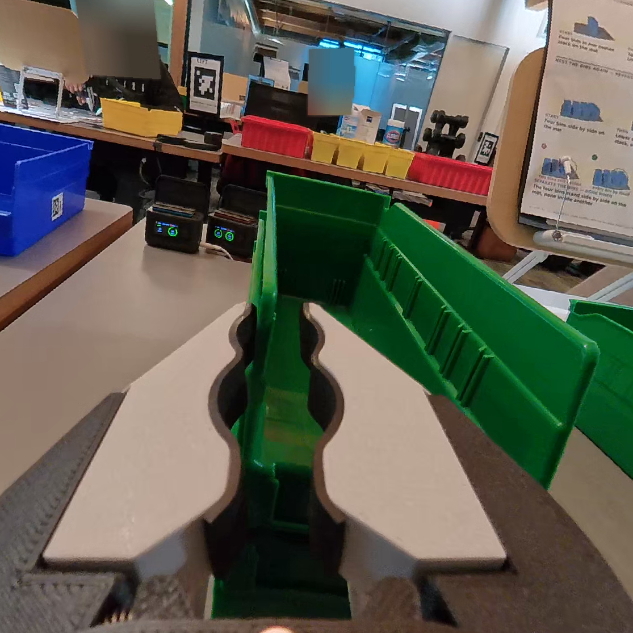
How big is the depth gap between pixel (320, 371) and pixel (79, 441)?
2.4 centimetres
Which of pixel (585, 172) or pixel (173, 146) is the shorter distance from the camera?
pixel (585, 172)
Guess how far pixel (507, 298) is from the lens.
19.2 centimetres
